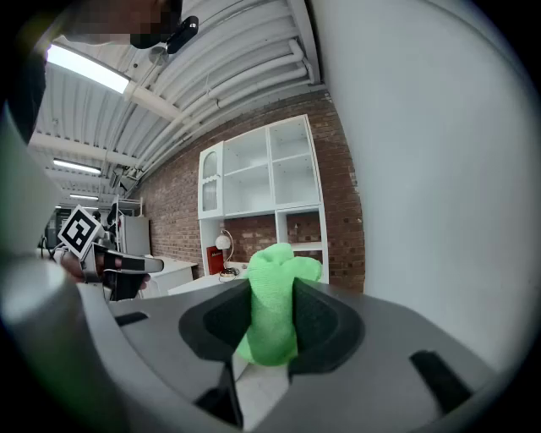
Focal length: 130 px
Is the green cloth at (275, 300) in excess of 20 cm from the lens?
No.
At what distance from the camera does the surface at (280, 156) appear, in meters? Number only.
1.000
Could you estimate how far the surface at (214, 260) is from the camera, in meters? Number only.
1.100
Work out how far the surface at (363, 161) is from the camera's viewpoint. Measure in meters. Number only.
0.714
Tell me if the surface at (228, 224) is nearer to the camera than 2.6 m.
Yes.
